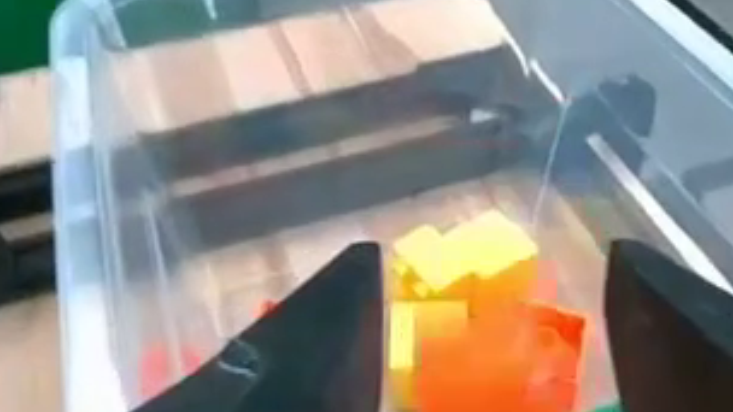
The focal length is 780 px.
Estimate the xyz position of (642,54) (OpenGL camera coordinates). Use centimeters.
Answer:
(9.5, 5.2, -26.0)

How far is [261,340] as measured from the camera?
0.077 m

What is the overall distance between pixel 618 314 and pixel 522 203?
0.293m

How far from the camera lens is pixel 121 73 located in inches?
11.43

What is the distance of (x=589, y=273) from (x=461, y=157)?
0.085 m

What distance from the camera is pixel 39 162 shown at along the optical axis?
1.352ft

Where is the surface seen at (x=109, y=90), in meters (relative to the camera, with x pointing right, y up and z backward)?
(-0.087, 0.040, -0.275)

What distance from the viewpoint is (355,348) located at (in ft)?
0.261

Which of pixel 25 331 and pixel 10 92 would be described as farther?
pixel 10 92

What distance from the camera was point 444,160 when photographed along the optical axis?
0.387 metres

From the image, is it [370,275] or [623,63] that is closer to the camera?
[370,275]

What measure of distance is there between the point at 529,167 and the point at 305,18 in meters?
0.135

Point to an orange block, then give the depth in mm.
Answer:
(490, 396), 236 mm

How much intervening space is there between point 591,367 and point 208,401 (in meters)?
0.277

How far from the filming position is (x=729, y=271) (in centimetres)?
24.6

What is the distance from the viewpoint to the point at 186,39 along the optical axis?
29.5 centimetres

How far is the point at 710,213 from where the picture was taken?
0.808ft
